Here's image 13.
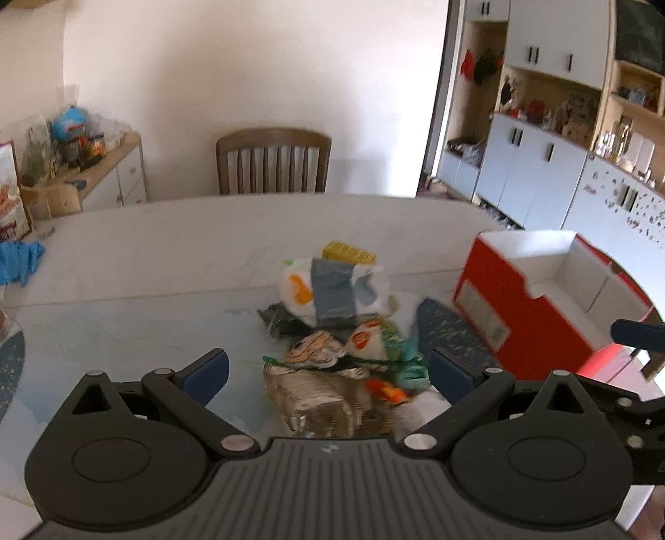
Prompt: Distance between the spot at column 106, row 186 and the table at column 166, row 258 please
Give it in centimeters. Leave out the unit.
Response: 51.1

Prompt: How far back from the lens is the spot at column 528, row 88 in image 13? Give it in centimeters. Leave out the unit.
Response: 196.1

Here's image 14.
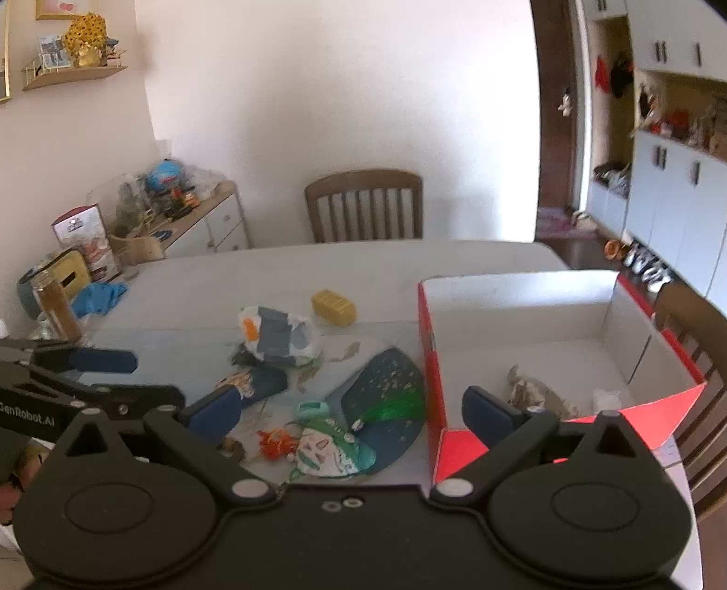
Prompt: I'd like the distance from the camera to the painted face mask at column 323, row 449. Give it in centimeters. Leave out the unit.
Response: 29.3

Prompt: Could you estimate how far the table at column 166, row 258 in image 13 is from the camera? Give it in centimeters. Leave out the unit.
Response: 42.7

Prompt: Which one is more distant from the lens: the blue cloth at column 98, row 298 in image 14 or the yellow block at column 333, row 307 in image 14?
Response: blue cloth

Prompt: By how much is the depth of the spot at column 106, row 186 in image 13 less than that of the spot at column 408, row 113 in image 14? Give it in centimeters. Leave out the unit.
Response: 49.5

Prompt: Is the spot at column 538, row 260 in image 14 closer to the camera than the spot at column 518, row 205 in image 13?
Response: yes

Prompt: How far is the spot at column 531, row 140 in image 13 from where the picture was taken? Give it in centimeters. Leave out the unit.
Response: 183.7

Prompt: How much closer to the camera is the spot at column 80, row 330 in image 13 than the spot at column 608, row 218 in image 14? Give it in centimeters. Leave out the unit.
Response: 199.0

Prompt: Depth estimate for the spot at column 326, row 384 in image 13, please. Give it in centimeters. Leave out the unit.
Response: 25.2

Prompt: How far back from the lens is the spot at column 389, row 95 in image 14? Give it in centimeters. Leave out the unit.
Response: 114.2

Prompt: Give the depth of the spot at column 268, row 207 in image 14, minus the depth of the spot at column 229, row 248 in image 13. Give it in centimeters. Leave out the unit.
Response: 94.7

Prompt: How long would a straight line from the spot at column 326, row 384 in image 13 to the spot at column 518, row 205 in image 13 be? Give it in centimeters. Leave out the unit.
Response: 248.5

